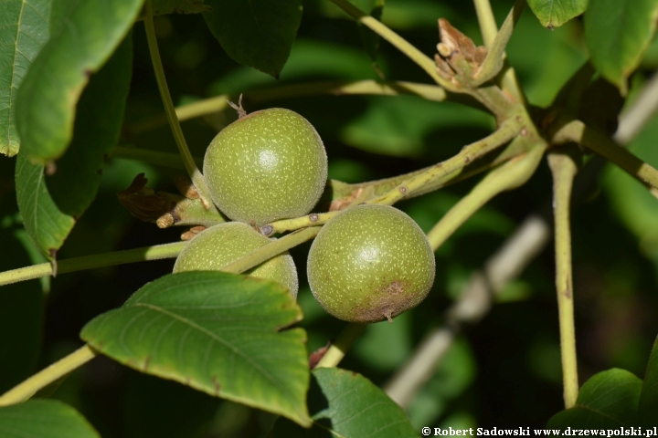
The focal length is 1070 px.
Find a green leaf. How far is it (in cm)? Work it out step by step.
Pixel: (214, 338)
Opposite edges: (93, 319), (307, 363)
Size in pixels = √((307 - 93)² + (363 - 319)²) = 218 px
Real size ≈ 5.8 cm
Distance from the camera = focal length × real size / size in pixels = 1070 × 5.8 / 218 = 28.5 cm
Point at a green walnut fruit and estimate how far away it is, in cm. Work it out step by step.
Pixel: (370, 264)
Opposite edges: (308, 277), (432, 252)
Size in pixels = √((432 - 308)² + (277 - 252)²) = 126 px
Real size ≈ 3.9 cm
Distance from the camera = focal length × real size / size in pixels = 1070 × 3.9 / 126 = 33.1 cm
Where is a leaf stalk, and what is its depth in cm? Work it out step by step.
Pixel: (565, 268)
Opposite edges: (559, 151), (570, 407)
Size in pixels = √((570 - 559)² + (407 - 151)²) = 256 px
Real size ≈ 8.9 cm
Distance from the camera = focal length × real size / size in pixels = 1070 × 8.9 / 256 = 37.2 cm
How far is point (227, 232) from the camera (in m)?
0.34
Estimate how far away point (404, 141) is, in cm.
49.7
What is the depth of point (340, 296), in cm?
33.2
